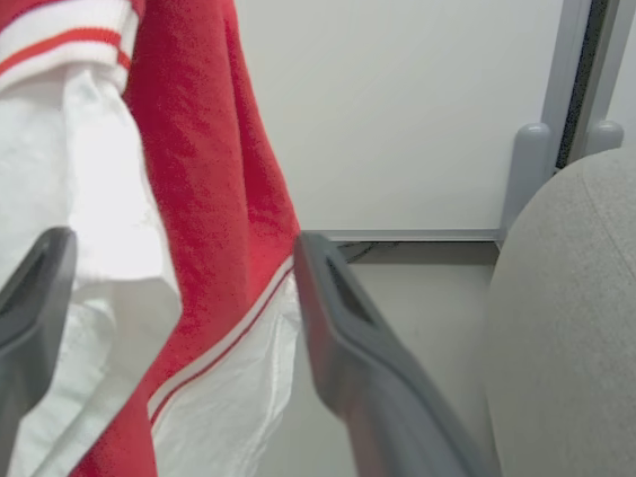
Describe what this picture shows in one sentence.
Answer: A red and white garment with striped trim hangs near two dark gripper fingers, with a white panel behind it and a rounded grey upholstered object on the right.
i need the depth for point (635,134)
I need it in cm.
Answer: 75.8
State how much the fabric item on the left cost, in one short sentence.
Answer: I can't tell its price from the photo.
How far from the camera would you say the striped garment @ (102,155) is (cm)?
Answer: 10.1
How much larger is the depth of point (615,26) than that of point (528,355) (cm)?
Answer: 23.5
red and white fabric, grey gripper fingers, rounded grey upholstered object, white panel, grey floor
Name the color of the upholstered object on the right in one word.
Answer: Grey
